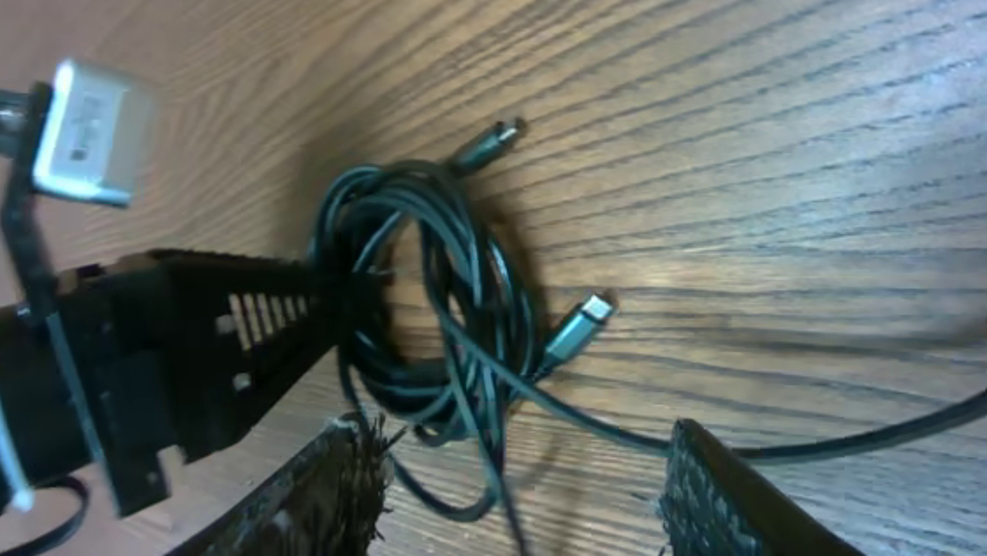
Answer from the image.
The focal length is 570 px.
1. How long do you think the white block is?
4.1 centimeters.
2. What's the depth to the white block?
17.0 centimeters.
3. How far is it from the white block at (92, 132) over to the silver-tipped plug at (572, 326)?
15.9 centimeters.
